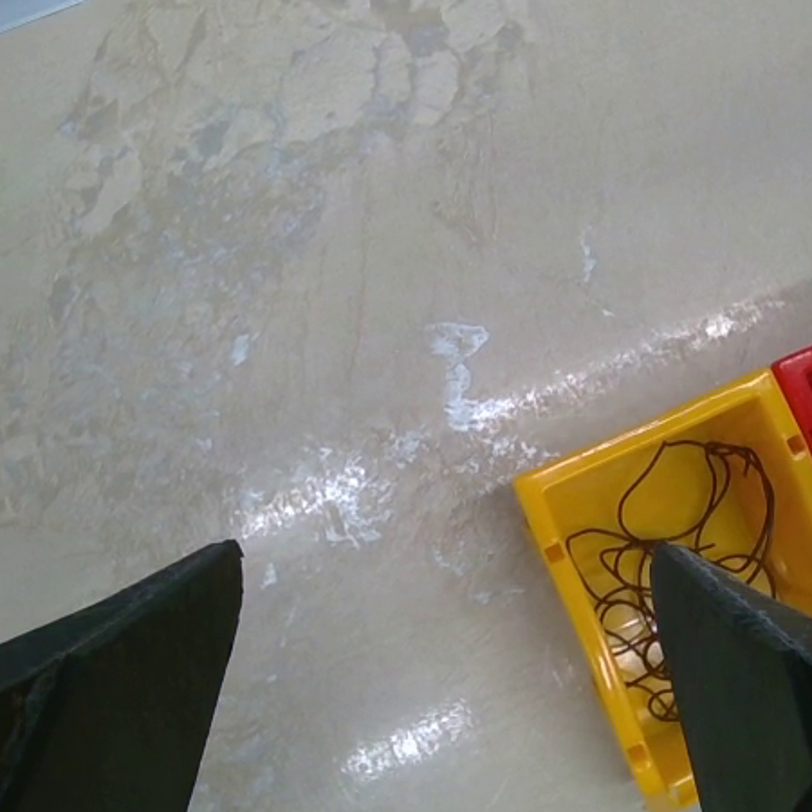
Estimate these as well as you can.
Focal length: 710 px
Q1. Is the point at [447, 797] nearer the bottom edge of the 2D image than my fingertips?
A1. yes

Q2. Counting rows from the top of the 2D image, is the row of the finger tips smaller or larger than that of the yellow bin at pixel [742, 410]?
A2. larger

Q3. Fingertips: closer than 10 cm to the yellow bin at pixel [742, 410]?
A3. no

